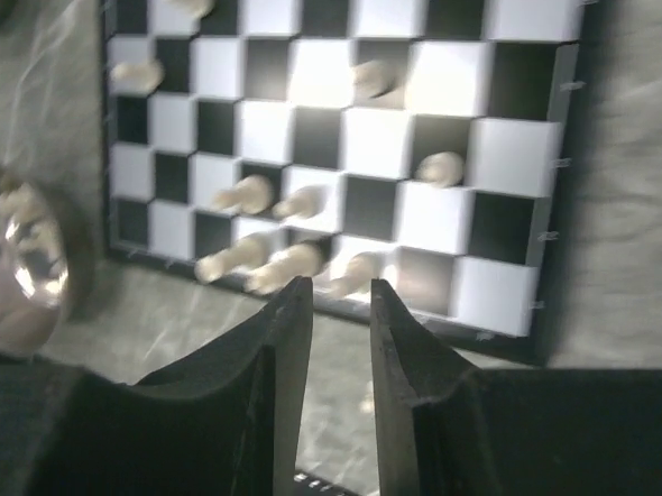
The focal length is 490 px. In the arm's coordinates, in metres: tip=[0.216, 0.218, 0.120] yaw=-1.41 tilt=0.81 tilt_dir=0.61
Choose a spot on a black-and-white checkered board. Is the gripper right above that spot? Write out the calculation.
Black-and-white checkered board: pixel (469, 21)
Going straight down, the gripper lands at: (427, 236)
Error right in the image ≈ 0.017 m
Error up in the image ≈ 0.096 m
Image right, in the arm's axes = (cos(yaw), sin(yaw)) = (cos(-1.41), sin(-1.41)) = (0.160, -0.987)
Image up, in the arm's axes = (-sin(yaw), cos(yaw)) = (0.987, 0.160)
Move = error right × image right + error up × image up = 0.017 × (0.160, -0.987) + 0.096 × (0.987, 0.160) = (0.097, -0.001) m
Target = tip + move = (0.216, 0.218) + (0.097, -0.001) = (0.313, 0.217) m
Length of the move = √(0.097² + (-0.001)²) = 0.097 m
Lined up (within 0.02 m)? 0.097 ≥ 0.02, so no
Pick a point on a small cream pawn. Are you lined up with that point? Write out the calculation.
Small cream pawn: pixel (442, 165)
Going straight down, the gripper lands at: (427, 236)
Error right in the image ≈ 0.006 m
Error up in the image ≈ 0.033 m
Image right, in the arm's axes = (cos(yaw), sin(yaw)) = (cos(-1.41), sin(-1.41)) = (0.160, -0.987)
Image up, in the arm's axes = (-sin(yaw), cos(yaw)) = (0.987, 0.160)
Move = error right × image right + error up × image up = 0.006 × (0.160, -0.987) + 0.033 × (0.987, 0.160) = (0.034, -0.001) m
Target = tip + move = (0.216, 0.218) + (0.034, -0.001) = (0.250, 0.217) m
Length of the move = √(0.034² + (-0.001)²) = 0.034 m
Lined up (within 0.02 m)? 0.034 ≥ 0.02, so no
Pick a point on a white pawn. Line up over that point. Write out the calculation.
White pawn: pixel (248, 254)
Going straight down, the gripper lands at: (427, 236)
Error right in the image ≈ -0.098 m
Error up in the image ≈ -0.017 m
Image right, in the arm's axes = (cos(yaw), sin(yaw)) = (cos(-1.41), sin(-1.41)) = (0.160, -0.987)
Image up, in the arm's axes = (-sin(yaw), cos(yaw)) = (0.987, 0.160)
Move = error right × image right + error up × image up = -0.098 × (0.160, -0.987) + (-0.017) × (0.987, 0.160) = (-0.032, 0.094) m
Target = tip + move = (0.216, 0.218) + (-0.032, 0.094) = (0.184, 0.312) m
Length of the move = √((-0.032)² + 0.094²) = 0.099 m
Already lined up (within 0.02 m)? 0.099 ≥ 0.02, so no
